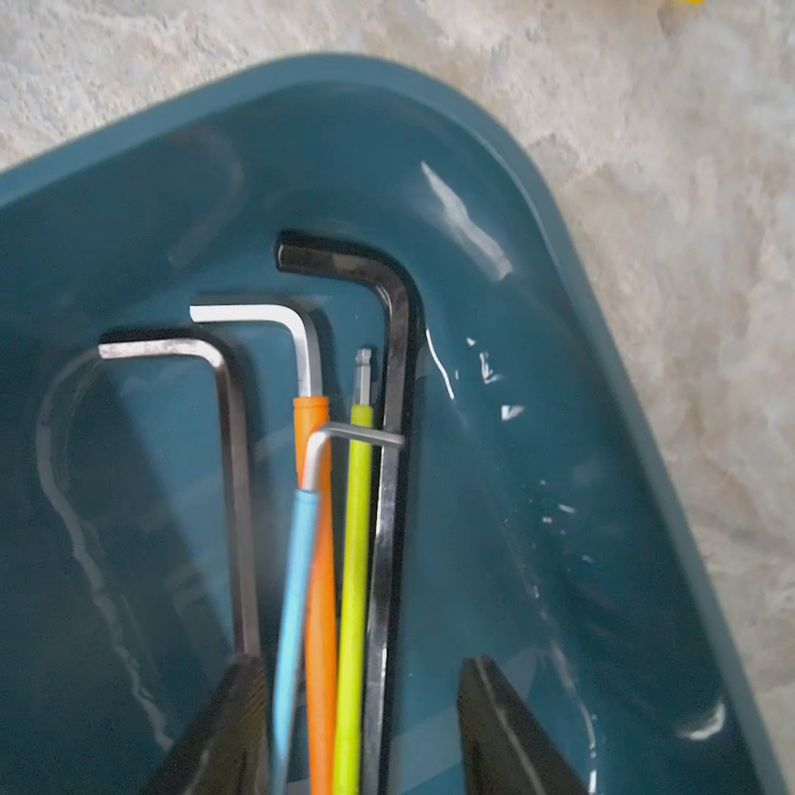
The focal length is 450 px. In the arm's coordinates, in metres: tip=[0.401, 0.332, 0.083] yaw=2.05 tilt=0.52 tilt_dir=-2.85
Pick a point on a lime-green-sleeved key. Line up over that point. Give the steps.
Lime-green-sleeved key: at (355, 550)
Going straight down, the gripper lands at: (347, 589)
Error right in the picture: about 0.002 m
Error up in the picture: about 0.012 m
Picture right, in the arm's axes = (cos(yaw), sin(yaw)) = (cos(2.05), sin(2.05)) = (-0.461, 0.887)
Picture up, in the arm's axes = (-sin(yaw), cos(yaw)) = (-0.887, -0.461)
Move = error right * picture right + error up * picture up = 0.002 * (-0.461, 0.887) + 0.012 * (-0.887, -0.461) = (-0.012, -0.004) m
Goal = tip + move = (0.401, 0.332) + (-0.012, -0.004) = (0.389, 0.328) m
Length of the move = sqrt((-0.012)^2 + (-0.004)^2) = 0.013 m
Lined up already (within 0.02 m)? 0.013 < 0.02, so yes
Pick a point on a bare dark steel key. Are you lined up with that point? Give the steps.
Bare dark steel key: at (239, 516)
Going straight down, the gripper lands at: (347, 589)
Error right in the picture: about -0.037 m
Error up in the picture: about 0.022 m
Picture right, in the arm's axes = (cos(yaw), sin(yaw)) = (cos(2.05), sin(2.05)) = (-0.461, 0.887)
Picture up, in the arm's axes = (-sin(yaw), cos(yaw)) = (-0.887, -0.461)
Move = error right * picture right + error up * picture up = -0.037 * (-0.461, 0.887) + 0.022 * (-0.887, -0.461) = (-0.002, -0.043) m
Goal = tip + move = (0.401, 0.332) + (-0.002, -0.043) = (0.399, 0.289) m
Length of the move = sqrt((-0.002)^2 + (-0.043)^2) = 0.043 m
Lined up (within 0.02 m)? 0.043 >= 0.02, so no
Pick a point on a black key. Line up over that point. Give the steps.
Black key: at (392, 482)
Going straight down, the gripper lands at: (347, 589)
Error right in the picture: about 0.015 m
Error up in the picture: about 0.033 m
Picture right, in the arm's axes = (cos(yaw), sin(yaw)) = (cos(2.05), sin(2.05)) = (-0.461, 0.887)
Picture up, in the arm's axes = (-sin(yaw), cos(yaw)) = (-0.887, -0.461)
Move = error right * picture right + error up * picture up = 0.015 * (-0.461, 0.887) + 0.033 * (-0.887, -0.461) = (-0.036, -0.002) m
Goal = tip + move = (0.401, 0.332) + (-0.036, -0.002) = (0.365, 0.330) m
Length of the move = sqrt((-0.036)^2 + (-0.002)^2) = 0.036 m
Lined up already (within 0.02 m)? 0.036 >= 0.02, so no
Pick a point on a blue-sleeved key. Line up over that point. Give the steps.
Blue-sleeved key: at (293, 583)
Going straight down, the gripper lands at: (347, 589)
Error right in the picture: about -0.017 m
Error up in the picture: about 0.003 m
Picture right, in the arm's axes = (cos(yaw), sin(yaw)) = (cos(2.05), sin(2.05)) = (-0.461, 0.887)
Picture up, in the arm's axes = (-sin(yaw), cos(yaw)) = (-0.887, -0.461)
Move = error right * picture right + error up * picture up = -0.017 * (-0.461, 0.887) + 0.003 * (-0.887, -0.461) = (0.005, -0.016) m
Goal = tip + move = (0.401, 0.332) + (0.005, -0.016) = (0.406, 0.316) m
Length of the move = sqrt(0.005^2 + (-0.016)^2) = 0.017 m
Lined up already (within 0.02 m)? 0.017 < 0.02, so yes
